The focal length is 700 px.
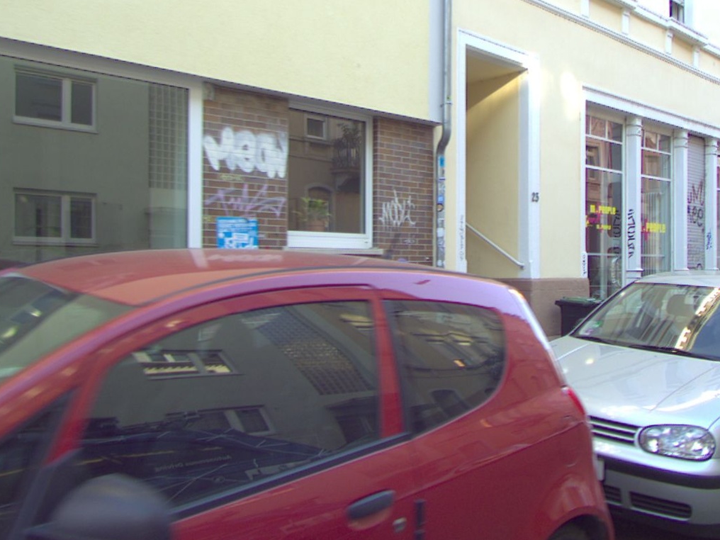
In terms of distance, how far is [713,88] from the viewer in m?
12.7

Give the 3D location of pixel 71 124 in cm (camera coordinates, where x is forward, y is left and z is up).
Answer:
(928, 387, 188)

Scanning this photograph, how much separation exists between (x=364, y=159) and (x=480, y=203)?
2906mm

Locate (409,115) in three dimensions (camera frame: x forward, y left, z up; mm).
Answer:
(7495, -522, 1590)

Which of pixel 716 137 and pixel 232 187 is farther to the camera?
pixel 716 137

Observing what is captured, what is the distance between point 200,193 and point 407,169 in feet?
8.28

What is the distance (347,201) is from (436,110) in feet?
5.69

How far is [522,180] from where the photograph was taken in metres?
9.28

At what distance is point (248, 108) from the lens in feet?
20.4

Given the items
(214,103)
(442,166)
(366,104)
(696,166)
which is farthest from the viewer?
(696,166)

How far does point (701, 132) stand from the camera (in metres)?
12.9

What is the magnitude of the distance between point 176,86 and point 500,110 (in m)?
4.93

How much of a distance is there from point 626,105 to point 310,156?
16.4ft

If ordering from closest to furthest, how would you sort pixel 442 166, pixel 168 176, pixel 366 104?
pixel 168 176, pixel 366 104, pixel 442 166

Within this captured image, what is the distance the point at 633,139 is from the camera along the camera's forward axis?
11.2m

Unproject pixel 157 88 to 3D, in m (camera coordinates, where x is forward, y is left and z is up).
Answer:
(6.62, 1.93, 1.66)

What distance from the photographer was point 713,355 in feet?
14.2

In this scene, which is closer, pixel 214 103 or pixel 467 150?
pixel 214 103

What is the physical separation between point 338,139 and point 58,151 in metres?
3.66

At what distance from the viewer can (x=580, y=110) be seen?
32.4 ft

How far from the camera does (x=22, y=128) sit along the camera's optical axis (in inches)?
381

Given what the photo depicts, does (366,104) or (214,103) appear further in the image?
(366,104)

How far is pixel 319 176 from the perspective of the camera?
365 inches
